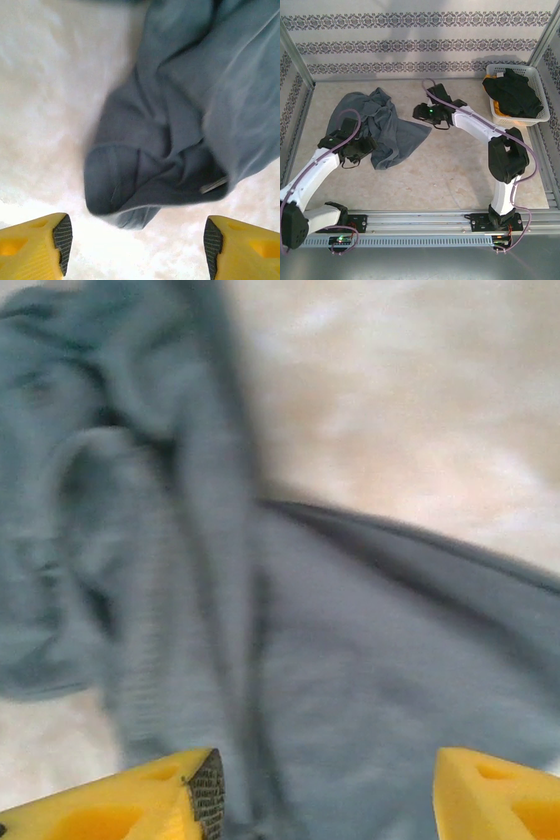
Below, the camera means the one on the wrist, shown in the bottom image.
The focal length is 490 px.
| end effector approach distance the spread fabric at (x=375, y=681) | 0.12 m |
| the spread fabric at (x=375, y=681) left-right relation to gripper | right |
